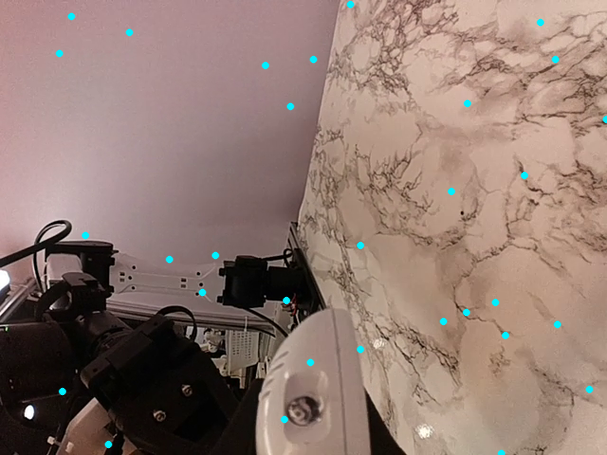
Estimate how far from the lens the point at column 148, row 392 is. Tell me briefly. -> About 0.143 m from the camera.
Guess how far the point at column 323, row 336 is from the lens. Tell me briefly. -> The point at column 323, row 336 sits about 0.059 m away.
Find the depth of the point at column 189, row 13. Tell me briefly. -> It's about 0.573 m away.
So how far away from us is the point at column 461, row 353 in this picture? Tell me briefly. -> Somewhere near 0.179 m.
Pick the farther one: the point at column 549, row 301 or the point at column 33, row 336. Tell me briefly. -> The more distant is the point at column 33, row 336.
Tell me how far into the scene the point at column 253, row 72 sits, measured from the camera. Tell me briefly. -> The camera is 0.636 m from the point at column 253, row 72.
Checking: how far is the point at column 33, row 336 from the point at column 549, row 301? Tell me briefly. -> Straight line: 0.307 m.
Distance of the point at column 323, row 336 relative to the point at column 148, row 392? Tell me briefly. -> About 0.135 m.
